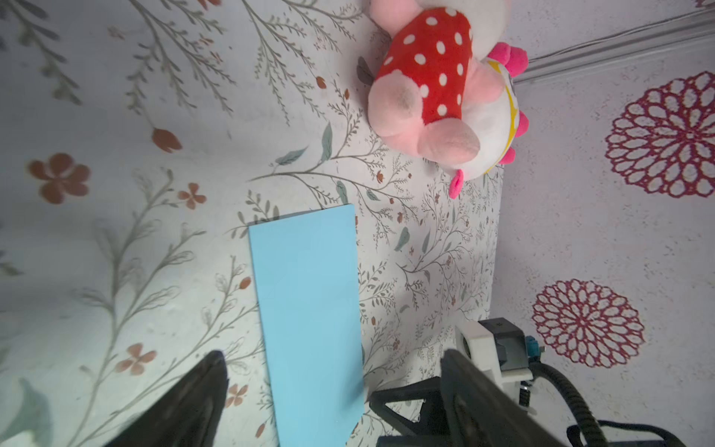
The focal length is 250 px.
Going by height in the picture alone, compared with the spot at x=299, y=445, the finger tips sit higher.
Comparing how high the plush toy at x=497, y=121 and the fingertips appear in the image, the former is higher.
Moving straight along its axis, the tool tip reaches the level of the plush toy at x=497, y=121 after 19.1cm.
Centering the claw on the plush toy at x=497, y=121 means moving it 15.9cm right and 6.1cm up.
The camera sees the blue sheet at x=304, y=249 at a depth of 18.2cm.
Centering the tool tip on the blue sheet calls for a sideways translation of 2.2cm left.
